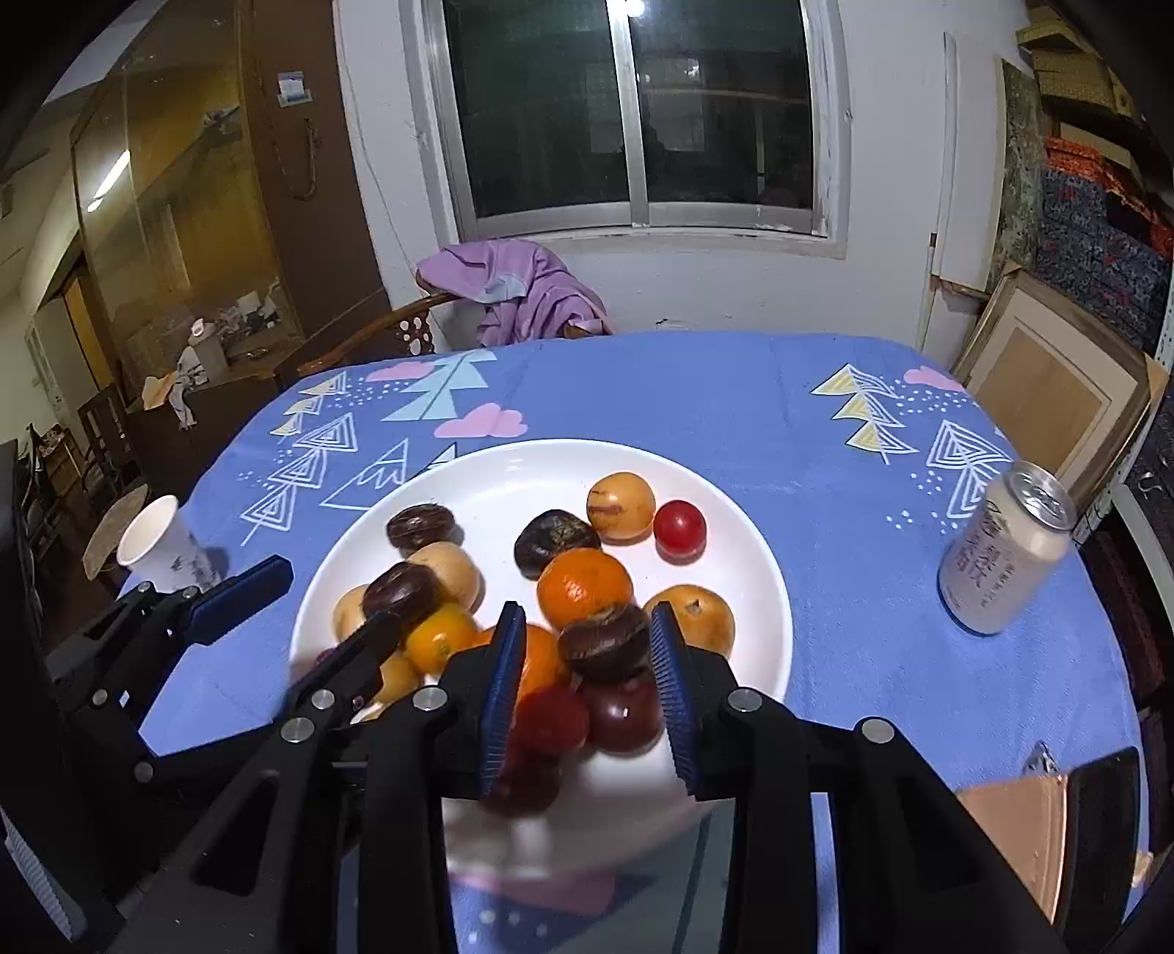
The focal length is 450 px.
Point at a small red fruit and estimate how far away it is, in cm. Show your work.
Pixel: (679, 531)
Endpoints: (680, 500), (680, 564)
Apparent span = 564 − 500 = 64 px
Physical span ≈ 3.6 cm
Distance = focal length × physical span ÷ apparent span = 450 × 3.6 ÷ 64 = 25.3 cm
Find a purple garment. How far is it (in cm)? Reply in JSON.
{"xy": [515, 292], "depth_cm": 90.9}
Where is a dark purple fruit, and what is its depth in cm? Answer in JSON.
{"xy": [401, 591], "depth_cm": 19.0}
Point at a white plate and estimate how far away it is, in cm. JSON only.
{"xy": [515, 478], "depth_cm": 29.8}
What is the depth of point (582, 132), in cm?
97.9
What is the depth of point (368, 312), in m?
1.155
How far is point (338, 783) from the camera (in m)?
0.062
